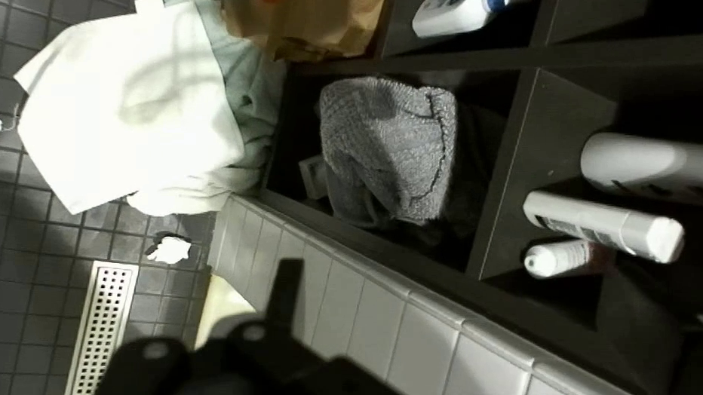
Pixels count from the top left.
Question: Estimate the camera's range to the spot at pixel column 75, row 372.
Answer: Around 0.95 meters

Question: Please report the distance between the lens and the spot at pixel column 192, row 140.
Answer: Around 0.94 meters

Question: Estimate the real-world distance between the spot at pixel column 306, row 48 and the spot at pixel column 461, row 109.
Answer: Around 0.27 meters

Question: Please compute the straight-line distance between the spot at pixel column 192, row 140 and the spot at pixel column 631, row 308.
Answer: Around 0.87 meters

Question: I want to know how far the spot at pixel column 306, row 48 is from the camera.
Answer: Around 0.83 meters

Question: Say the depth of the spot at pixel column 128, row 310.
Answer: Around 0.99 meters

Question: What's the depth to the spot at pixel column 144, row 252?
Answer: Around 0.99 meters

